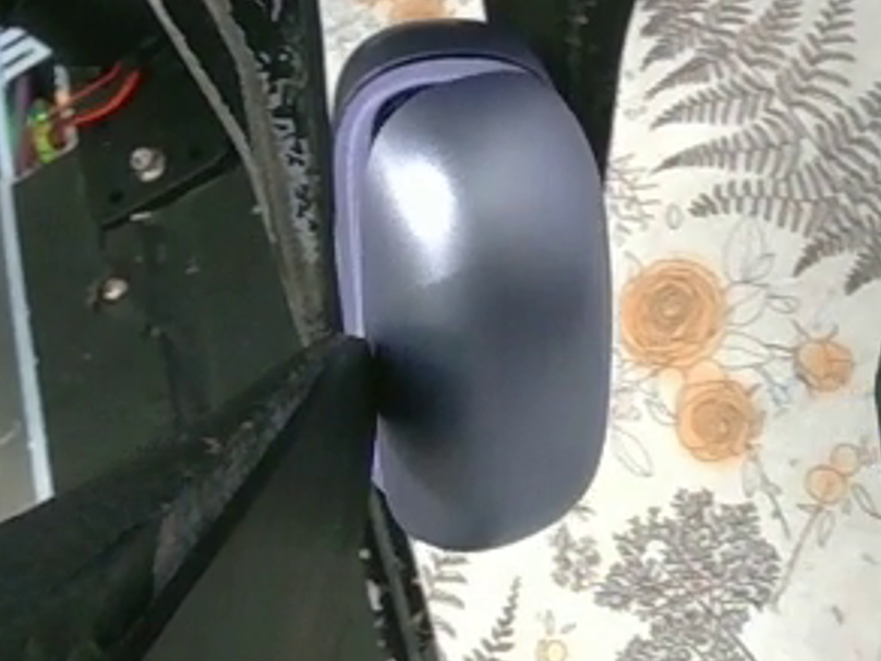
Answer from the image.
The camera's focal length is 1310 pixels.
Let me know the length of the charging case near 475,255.
=> 6.1 cm
Any idea how wide the charging case near 475,255 is?
=> 3.0 cm
how far away is the charging case near 475,255 from the camera in this shot
=> 13.7 cm
